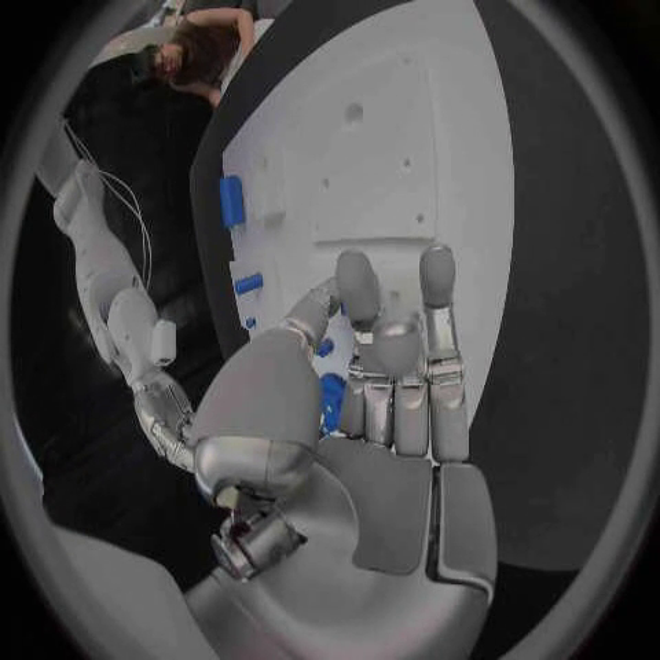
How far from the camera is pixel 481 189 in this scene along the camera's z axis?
7.8 centimetres

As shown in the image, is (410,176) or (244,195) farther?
(244,195)

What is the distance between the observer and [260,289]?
23.7 centimetres

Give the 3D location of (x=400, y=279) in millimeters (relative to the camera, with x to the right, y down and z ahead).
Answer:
(46, -28, 121)

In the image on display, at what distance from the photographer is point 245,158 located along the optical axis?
0.628ft

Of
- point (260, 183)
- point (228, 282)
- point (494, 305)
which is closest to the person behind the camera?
point (494, 305)

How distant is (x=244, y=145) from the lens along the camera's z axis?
186 mm

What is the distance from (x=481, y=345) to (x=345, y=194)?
5.33 inches

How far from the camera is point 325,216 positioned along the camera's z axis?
0.488ft

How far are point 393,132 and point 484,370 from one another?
0.487ft

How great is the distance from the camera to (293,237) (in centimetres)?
18.0

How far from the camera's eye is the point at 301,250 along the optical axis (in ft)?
0.587

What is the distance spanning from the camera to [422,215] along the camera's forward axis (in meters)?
0.104

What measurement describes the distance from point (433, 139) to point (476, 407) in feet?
0.523

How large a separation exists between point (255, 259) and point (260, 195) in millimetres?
81

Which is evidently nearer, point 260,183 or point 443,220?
point 443,220

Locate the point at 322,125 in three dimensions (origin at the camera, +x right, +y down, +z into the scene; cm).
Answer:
(-0.9, -14.0, 12.2)

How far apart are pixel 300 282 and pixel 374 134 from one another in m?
0.131

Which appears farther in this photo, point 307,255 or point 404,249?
point 307,255

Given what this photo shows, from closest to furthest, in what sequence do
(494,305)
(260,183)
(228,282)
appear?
(494,305), (260,183), (228,282)

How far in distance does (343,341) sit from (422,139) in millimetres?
154

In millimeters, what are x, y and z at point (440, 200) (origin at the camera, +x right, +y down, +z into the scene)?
(69, -67, 96)

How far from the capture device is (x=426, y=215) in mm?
102
